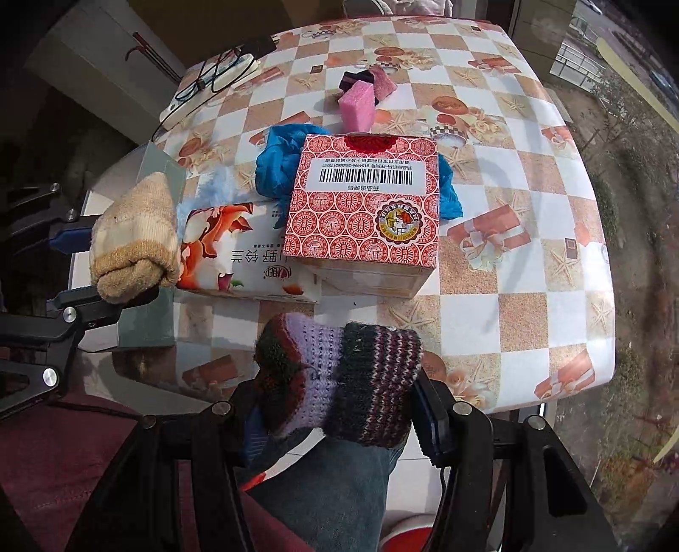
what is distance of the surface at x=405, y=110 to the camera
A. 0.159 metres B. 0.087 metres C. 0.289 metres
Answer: C
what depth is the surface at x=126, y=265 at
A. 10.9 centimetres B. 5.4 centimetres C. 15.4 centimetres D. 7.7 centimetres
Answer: D
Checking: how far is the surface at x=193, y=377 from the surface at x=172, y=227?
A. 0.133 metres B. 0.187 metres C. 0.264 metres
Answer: C
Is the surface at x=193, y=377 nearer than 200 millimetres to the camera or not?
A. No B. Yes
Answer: A
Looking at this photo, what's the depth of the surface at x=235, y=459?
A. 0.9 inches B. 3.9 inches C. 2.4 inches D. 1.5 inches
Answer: C
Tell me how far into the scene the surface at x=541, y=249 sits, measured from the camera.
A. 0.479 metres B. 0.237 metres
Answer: B
